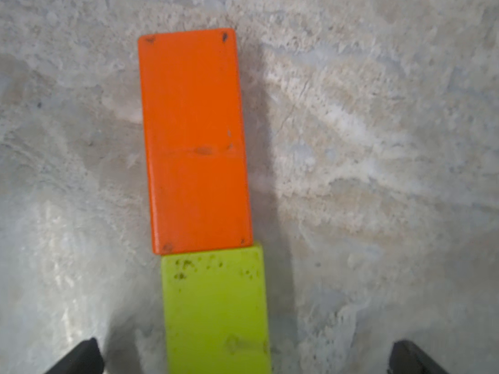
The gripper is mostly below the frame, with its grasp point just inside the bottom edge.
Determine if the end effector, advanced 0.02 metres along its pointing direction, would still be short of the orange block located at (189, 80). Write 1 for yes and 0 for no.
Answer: 1
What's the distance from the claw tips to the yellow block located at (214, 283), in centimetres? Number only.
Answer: 2.7
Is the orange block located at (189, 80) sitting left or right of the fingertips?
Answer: left
